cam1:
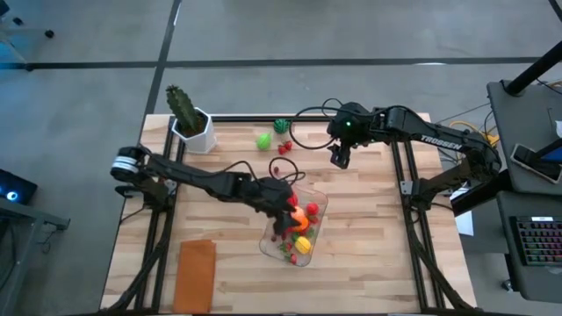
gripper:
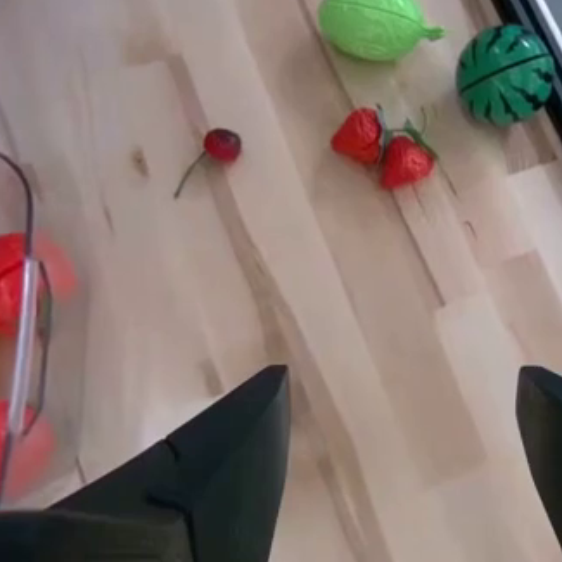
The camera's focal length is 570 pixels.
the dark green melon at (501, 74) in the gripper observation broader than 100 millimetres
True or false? False
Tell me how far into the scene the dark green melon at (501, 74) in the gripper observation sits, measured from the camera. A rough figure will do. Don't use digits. Three hundred forty-four millimetres
